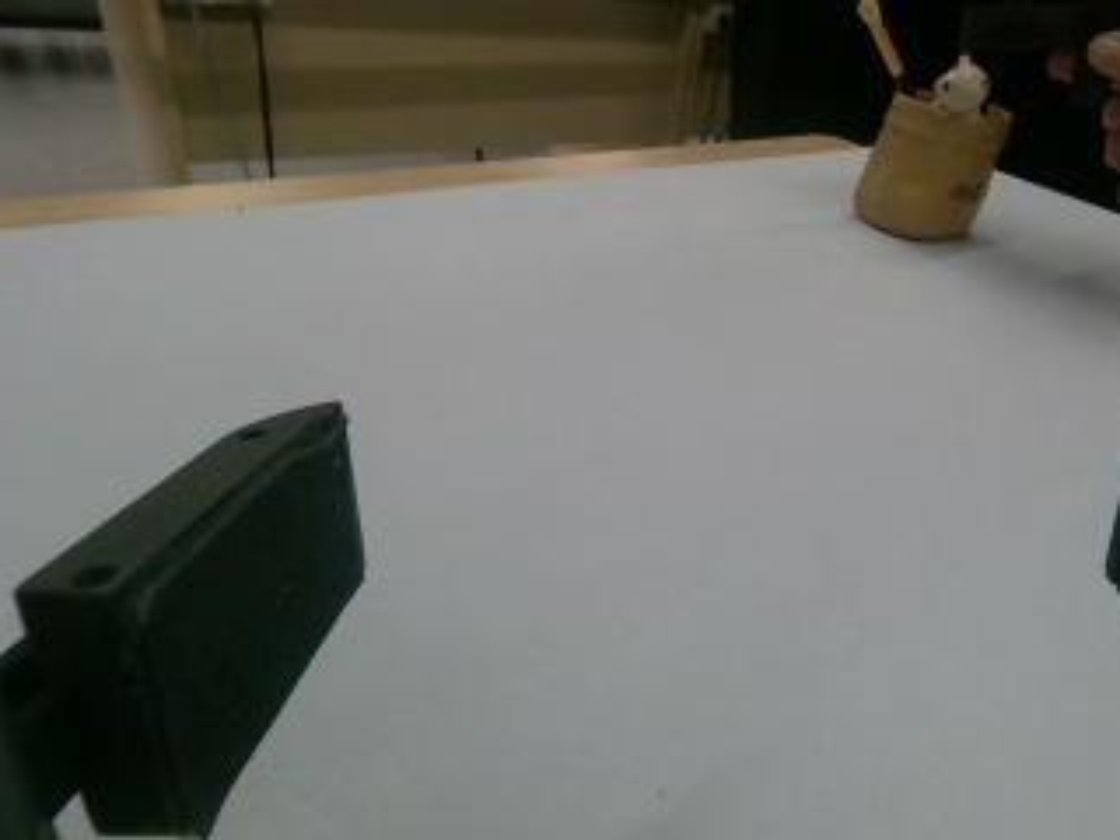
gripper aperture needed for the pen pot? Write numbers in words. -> seven centimetres
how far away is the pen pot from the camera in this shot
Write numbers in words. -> forty-five centimetres
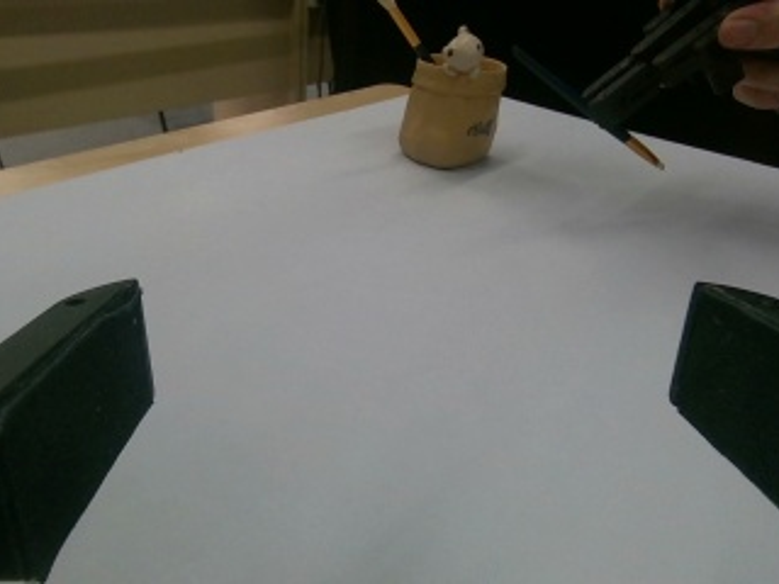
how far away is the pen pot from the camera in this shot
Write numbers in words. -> forty-one centimetres
